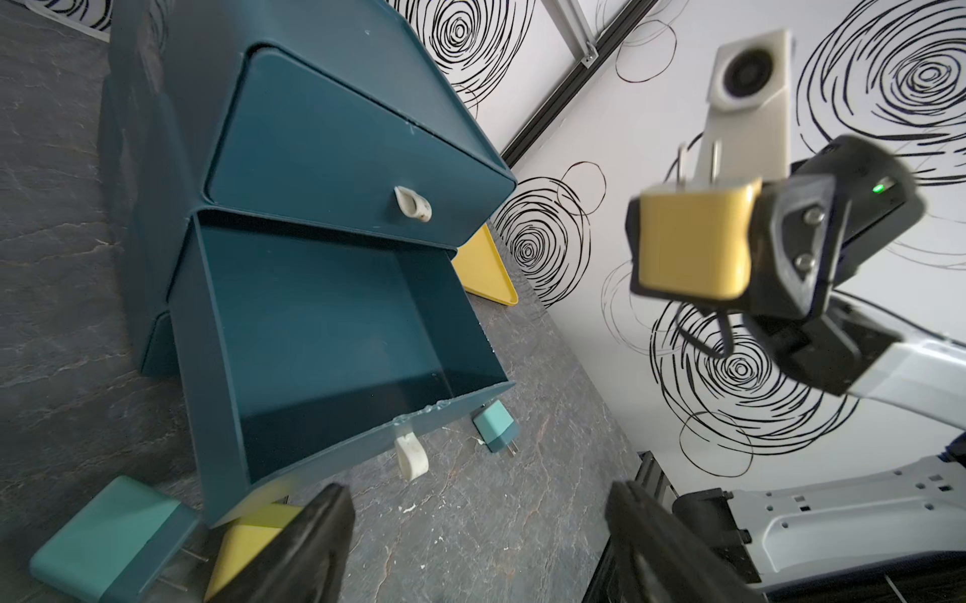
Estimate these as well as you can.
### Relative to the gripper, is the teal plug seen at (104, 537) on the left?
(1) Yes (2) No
1

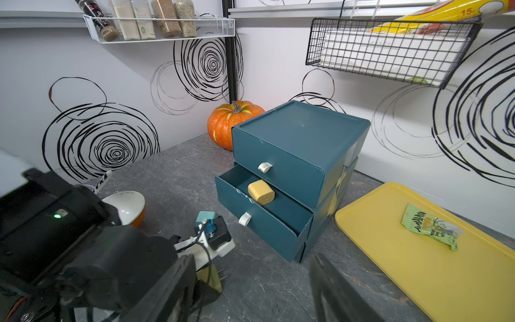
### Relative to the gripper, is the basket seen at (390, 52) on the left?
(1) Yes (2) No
2

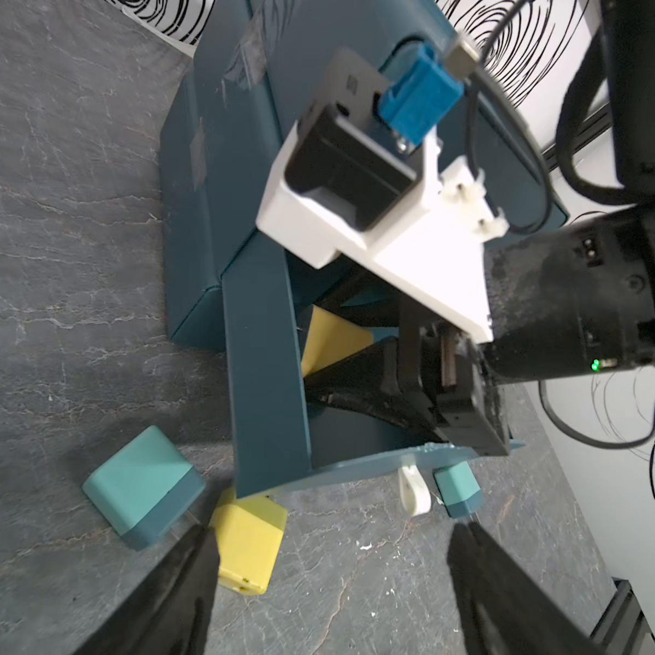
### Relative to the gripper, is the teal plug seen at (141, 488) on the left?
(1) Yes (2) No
1

